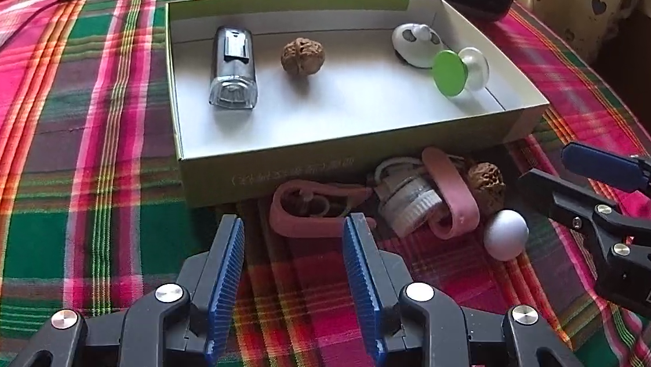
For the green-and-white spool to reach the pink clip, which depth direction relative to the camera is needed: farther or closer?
Closer.
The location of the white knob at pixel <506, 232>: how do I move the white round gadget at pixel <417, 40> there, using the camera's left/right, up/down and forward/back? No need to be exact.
Right: 0 in / down: 5 in / back: 4 in.
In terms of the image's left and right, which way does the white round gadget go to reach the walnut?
Left.
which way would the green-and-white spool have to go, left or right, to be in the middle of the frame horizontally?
Left.
